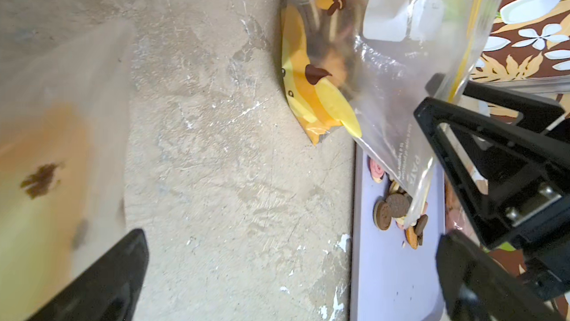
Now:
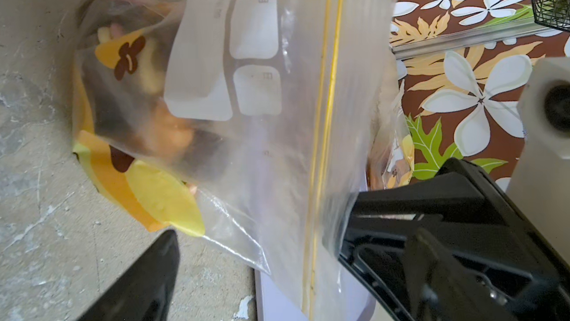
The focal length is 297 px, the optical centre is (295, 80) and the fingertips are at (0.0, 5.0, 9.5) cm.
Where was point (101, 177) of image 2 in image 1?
[298, 86]
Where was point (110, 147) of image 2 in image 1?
[307, 67]
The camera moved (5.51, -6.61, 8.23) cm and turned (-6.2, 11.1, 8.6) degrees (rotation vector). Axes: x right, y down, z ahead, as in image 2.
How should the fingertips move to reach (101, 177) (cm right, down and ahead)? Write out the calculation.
Same point in image 1: (298, 86)
Lens distortion: small
Without the rotation = (298, 86) rotated by (6.2, -11.1, -8.6) degrees = (238, 58)
Disparity in x = 238 − 101 = 137 px
Pixels from centre = 238 − 295 = -57 px
Depth = (focal length × move right − pixels from centre × move ahead) / disparity = (297 × 5.51 − (-57) × 8.23) / 137 = (1636.47 − (-469.11)) / 137 = 2105.58 / 137 = 15.4 cm
Right of the camera ≈ -10.0 cm
Down from the camera ≈ 4.7 cm
From the fingertips = (right, down, depth) − fingertips = (-10.0, 4.7, 15.4) − (0.0, 5.0, 9.5) = (-10.0, -0.3, 5.9) cm
Between the fingers? no
